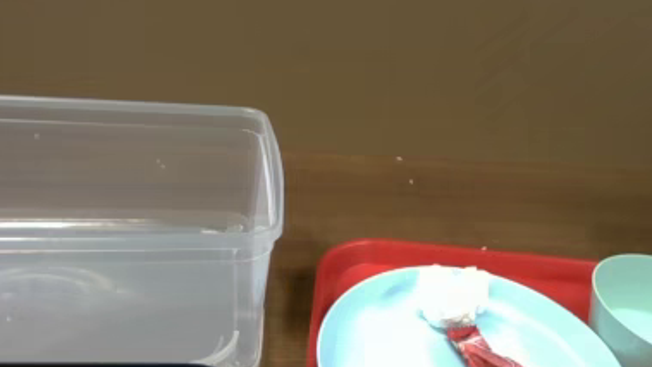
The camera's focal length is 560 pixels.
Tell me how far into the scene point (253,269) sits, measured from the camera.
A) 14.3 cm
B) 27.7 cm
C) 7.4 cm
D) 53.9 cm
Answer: B
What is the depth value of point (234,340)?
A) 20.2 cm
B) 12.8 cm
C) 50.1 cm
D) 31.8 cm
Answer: D
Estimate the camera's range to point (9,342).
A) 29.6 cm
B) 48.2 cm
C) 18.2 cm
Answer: A
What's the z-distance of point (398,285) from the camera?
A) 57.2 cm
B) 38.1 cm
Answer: B
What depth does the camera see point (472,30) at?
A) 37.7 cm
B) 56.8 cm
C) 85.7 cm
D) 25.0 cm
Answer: B
